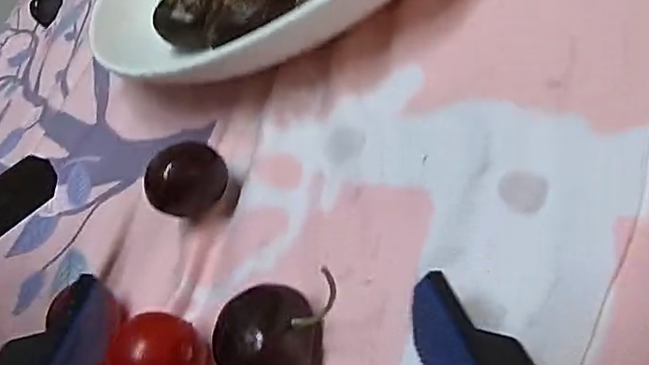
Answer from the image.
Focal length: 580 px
Input: Of the two upright gridlines in a rule-of-thirds overlay, which one, left or right, is closer to the red tomato near (159,355)?
[1] right [2] left
Output: [2] left
Input: If the large dark fruit near (268,329) were pulled directly toward the red tomato near (159,355), would it move to the right or left in the image?
[1] left [2] right
Output: [1] left
